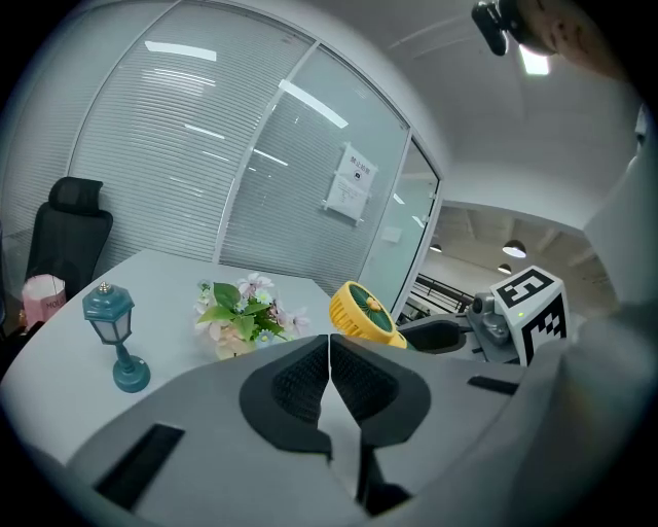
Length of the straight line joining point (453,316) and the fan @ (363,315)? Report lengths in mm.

141mm

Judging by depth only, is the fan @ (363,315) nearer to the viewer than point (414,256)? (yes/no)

yes

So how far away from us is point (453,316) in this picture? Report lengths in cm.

16.3cm

